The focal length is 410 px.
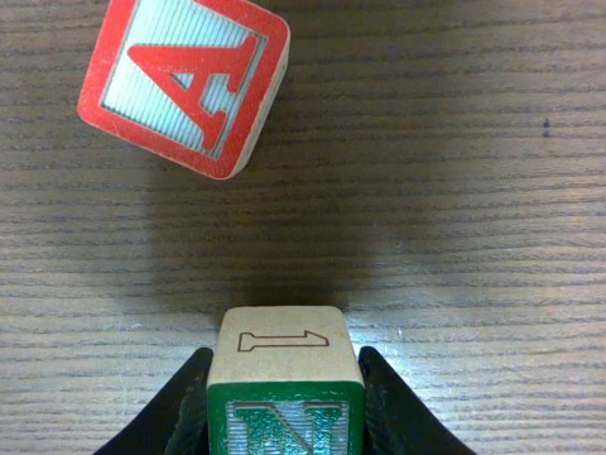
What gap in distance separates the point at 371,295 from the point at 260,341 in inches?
1.45

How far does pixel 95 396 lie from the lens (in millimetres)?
113

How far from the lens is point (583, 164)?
0.108 m

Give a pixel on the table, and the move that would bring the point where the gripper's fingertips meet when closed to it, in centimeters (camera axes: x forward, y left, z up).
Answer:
(503, 253), offset (1.7, -6.0, 2.7)

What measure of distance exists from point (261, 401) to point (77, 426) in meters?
0.074

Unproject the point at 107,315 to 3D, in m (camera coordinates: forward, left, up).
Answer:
(0.108, 0.053, -0.024)

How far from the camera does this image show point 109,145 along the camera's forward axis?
100 mm

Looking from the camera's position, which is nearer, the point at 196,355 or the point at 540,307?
the point at 196,355

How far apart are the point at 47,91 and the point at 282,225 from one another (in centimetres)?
6.7

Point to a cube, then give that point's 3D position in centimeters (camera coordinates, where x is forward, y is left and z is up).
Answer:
[184,82], at (7.0, 2.0, 2.5)

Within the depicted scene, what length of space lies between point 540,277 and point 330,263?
0.188 feet

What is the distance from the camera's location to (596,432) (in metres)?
0.124

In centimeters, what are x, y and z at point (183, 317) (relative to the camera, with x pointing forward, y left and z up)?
(11.0, 3.3, -2.5)

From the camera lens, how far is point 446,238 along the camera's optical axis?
0.360 feet

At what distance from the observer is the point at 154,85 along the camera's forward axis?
6.9 centimetres

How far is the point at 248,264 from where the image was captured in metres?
0.108

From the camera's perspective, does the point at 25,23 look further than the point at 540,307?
No

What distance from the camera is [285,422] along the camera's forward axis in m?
0.078
